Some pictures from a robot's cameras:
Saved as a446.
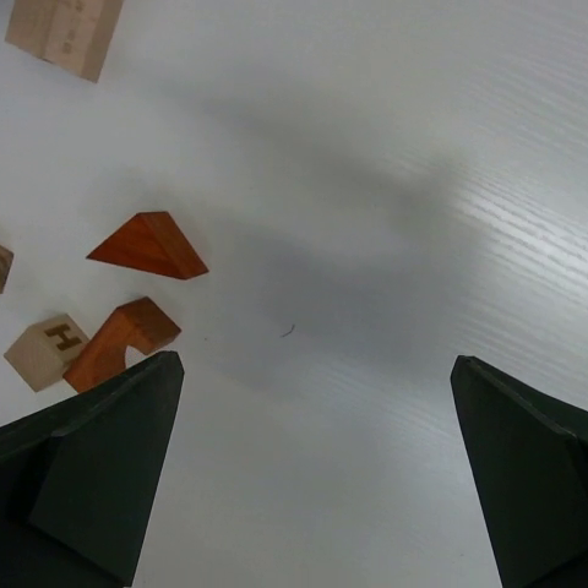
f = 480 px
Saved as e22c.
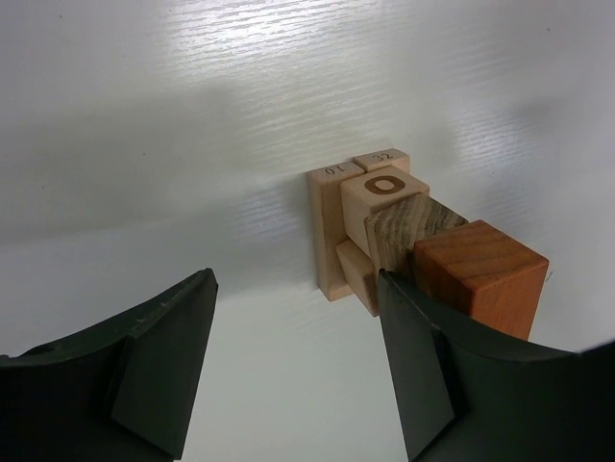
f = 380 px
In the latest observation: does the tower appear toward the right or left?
right
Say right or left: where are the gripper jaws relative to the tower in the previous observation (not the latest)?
right
